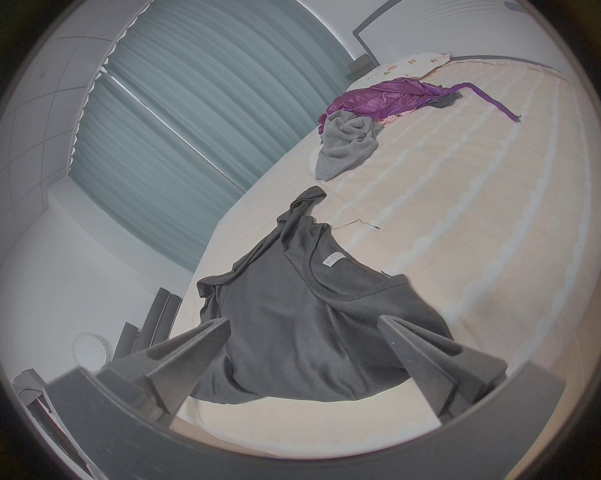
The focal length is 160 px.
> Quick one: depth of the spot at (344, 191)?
It's roughly 324 millimeters from the lens.
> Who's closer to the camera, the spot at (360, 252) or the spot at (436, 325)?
The spot at (436, 325) sits closer.
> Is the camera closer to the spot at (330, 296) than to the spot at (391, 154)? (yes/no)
yes
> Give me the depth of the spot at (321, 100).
Looks like 1201 millimeters.
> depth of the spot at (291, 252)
The camera is 300 millimeters from the spot at (291, 252).
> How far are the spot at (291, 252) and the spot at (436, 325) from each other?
My estimate is 244 millimeters.
